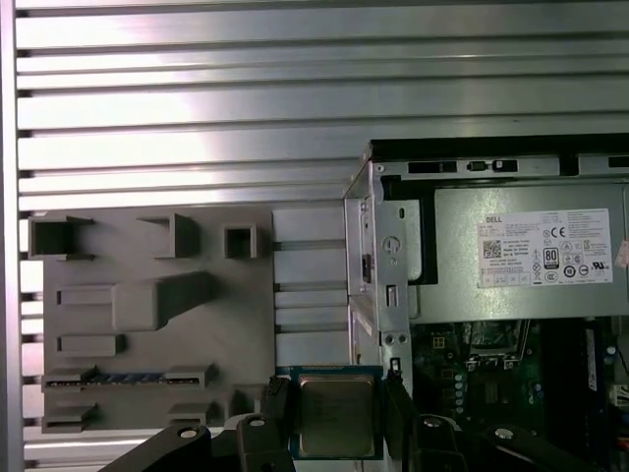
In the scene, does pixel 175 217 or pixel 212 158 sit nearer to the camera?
pixel 175 217

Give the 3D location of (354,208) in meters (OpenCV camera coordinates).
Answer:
(0.037, -0.030, 0.368)

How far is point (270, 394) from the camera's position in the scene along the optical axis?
0.443 ft

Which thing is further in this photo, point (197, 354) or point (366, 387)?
point (197, 354)

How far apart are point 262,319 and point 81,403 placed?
189mm

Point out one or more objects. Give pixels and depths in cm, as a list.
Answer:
- cpu (336,415): 14.7 cm

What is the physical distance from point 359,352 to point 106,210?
27.1cm

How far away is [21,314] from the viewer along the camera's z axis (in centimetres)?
37.2

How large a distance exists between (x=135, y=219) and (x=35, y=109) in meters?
0.150

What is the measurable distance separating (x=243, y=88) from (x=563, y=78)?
1.050 ft

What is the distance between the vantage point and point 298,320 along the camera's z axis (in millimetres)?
374

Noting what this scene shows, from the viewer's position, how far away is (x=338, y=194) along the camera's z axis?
14.90 inches

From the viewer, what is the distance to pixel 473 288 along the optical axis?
21.9 cm

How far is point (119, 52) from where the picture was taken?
38.0cm

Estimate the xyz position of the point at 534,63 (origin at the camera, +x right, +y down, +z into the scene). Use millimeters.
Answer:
(220, -178, 385)

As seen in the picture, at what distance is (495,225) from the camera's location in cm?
22.0

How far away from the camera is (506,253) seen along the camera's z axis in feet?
0.720
